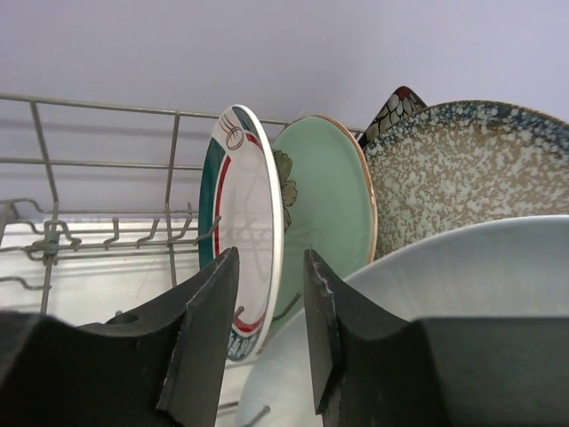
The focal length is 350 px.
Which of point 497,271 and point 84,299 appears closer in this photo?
point 497,271

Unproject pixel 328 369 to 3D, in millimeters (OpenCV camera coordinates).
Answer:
(10, 34, 79)

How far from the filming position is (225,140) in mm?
310

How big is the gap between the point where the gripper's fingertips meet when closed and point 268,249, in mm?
91

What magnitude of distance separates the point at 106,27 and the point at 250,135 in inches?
5.13

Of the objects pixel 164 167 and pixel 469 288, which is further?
pixel 164 167

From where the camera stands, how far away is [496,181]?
8.78 inches

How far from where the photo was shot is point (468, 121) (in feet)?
0.775

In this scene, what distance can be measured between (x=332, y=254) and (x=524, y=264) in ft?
0.499

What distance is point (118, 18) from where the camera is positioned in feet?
0.818

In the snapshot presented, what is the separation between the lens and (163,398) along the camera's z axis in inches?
2.37

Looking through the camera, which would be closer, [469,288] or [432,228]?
[469,288]

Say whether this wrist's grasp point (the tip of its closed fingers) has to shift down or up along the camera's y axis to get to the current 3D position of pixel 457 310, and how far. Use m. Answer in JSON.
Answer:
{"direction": "down", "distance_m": 0.023}

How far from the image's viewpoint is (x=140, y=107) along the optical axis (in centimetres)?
29.7

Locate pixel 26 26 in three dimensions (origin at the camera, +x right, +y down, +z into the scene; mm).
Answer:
(-179, -133, 239)

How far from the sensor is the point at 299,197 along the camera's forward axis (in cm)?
32.8

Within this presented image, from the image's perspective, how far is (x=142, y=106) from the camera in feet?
1.001

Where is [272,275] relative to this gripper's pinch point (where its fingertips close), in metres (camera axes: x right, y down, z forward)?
(-0.001, 0.016, 0.051)

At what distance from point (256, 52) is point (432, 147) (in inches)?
6.60

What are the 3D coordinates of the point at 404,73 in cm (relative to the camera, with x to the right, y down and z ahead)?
(12.5, -15.1, 36.1)

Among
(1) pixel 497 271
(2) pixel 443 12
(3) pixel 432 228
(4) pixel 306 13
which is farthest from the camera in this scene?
(2) pixel 443 12

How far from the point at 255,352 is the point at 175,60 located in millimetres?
235

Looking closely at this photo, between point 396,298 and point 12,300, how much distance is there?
322mm

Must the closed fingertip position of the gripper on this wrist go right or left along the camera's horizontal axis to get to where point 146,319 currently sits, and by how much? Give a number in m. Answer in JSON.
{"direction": "left", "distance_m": 0.023}

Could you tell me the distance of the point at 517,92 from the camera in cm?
42.5

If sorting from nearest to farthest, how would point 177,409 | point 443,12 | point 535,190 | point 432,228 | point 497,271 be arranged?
point 177,409
point 497,271
point 535,190
point 432,228
point 443,12

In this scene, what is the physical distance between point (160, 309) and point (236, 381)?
26.9 cm
